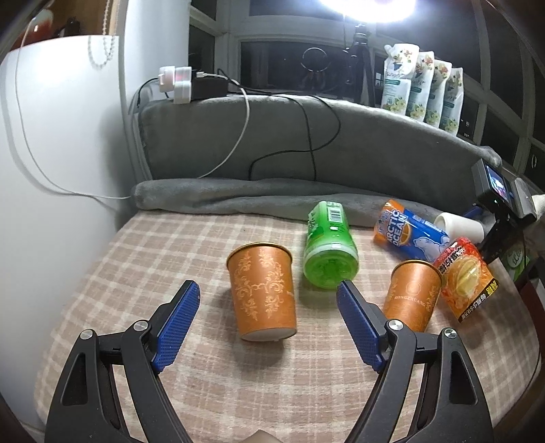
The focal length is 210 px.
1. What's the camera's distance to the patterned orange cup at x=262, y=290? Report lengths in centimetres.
approx. 17.6 cm
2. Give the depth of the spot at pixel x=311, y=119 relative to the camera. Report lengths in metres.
approx. 0.300 m
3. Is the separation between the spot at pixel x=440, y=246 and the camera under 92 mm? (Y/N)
N
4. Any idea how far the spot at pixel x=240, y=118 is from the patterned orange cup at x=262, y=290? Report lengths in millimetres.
approx. 277 mm
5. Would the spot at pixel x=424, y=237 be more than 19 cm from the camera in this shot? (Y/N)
Y
